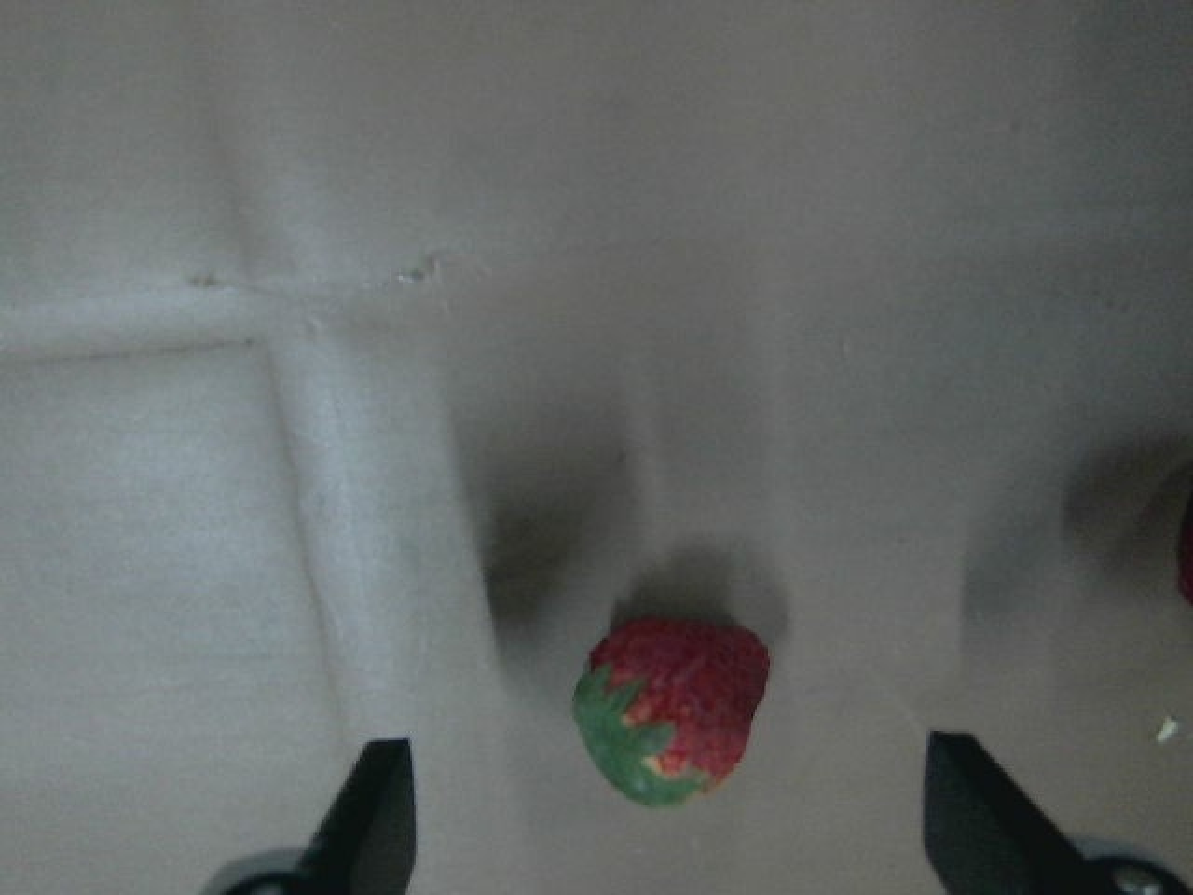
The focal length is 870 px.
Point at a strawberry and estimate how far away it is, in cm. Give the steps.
Position in the image: (668, 690)
Opposite edges: (633, 799), (692, 622)
Span in the image = sqrt((692 - 633)^2 + (799 - 622)^2) = 187 px
Real span: about 3.2 cm
Depth = focal length * real span / span in the image = 870 * 3.2 / 187 = 14.9 cm
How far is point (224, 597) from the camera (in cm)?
16.4
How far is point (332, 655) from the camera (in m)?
0.169
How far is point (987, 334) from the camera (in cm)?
15.4
